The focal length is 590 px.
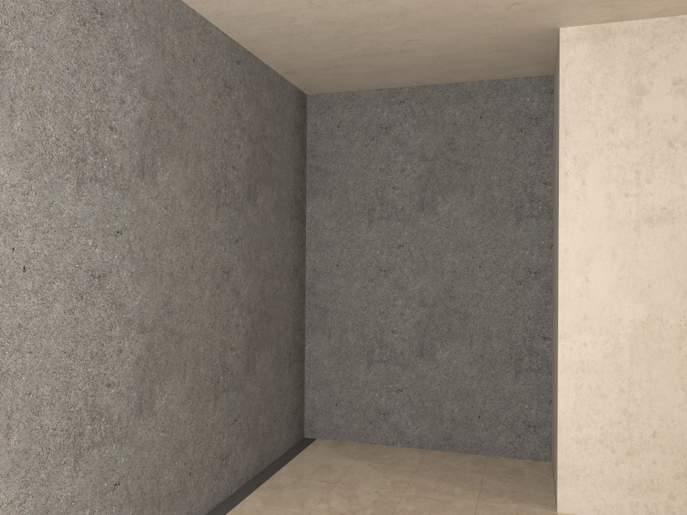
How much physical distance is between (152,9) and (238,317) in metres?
1.62

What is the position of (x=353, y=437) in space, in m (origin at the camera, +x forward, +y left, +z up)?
(4.22, -0.07, -1.28)

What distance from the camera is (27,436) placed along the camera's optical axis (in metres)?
1.94

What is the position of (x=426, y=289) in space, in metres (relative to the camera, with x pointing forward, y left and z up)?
(4.07, -0.57, -0.22)

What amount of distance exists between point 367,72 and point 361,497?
256cm

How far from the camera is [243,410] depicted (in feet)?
11.2

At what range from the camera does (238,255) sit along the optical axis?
10.9ft

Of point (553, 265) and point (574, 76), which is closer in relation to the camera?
point (574, 76)

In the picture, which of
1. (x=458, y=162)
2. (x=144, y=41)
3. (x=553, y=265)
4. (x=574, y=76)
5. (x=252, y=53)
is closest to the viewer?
(x=144, y=41)

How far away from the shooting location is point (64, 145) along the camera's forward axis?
2.09 metres

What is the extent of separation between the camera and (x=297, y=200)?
13.7 ft

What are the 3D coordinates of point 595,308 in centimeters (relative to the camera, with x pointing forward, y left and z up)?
(301, -128, -26)

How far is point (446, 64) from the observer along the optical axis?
12.0 feet

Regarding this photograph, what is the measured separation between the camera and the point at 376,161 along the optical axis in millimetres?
4182

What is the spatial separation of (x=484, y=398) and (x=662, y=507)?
49.1 inches

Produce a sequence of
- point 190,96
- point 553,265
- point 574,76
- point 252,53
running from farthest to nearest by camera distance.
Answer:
point 553,265
point 252,53
point 574,76
point 190,96

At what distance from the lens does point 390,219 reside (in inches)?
163

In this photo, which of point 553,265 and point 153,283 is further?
point 553,265

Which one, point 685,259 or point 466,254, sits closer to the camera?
point 685,259

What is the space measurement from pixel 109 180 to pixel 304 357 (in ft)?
7.68

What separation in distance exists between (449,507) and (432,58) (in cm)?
253

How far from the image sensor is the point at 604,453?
9.83 feet

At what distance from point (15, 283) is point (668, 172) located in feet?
9.43
